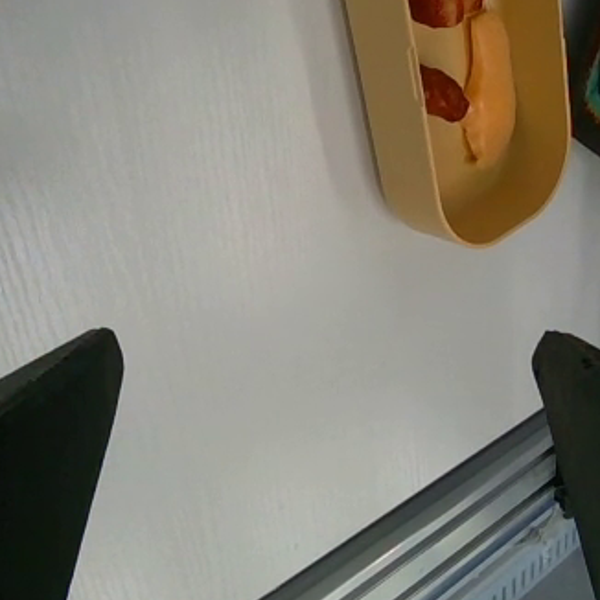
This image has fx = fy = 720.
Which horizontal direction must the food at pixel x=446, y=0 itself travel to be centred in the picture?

Left

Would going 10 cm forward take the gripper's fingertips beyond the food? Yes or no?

No

